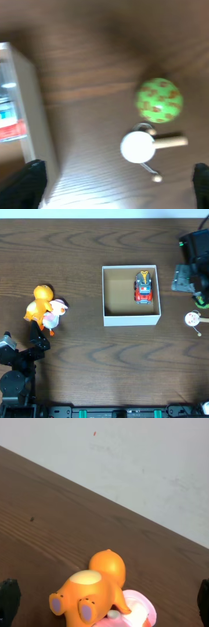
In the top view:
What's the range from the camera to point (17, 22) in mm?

330

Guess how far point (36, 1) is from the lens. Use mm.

334

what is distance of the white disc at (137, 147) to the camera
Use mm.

323

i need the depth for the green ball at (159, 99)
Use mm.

268

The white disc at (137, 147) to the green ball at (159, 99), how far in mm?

95

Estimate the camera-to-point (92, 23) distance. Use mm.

335

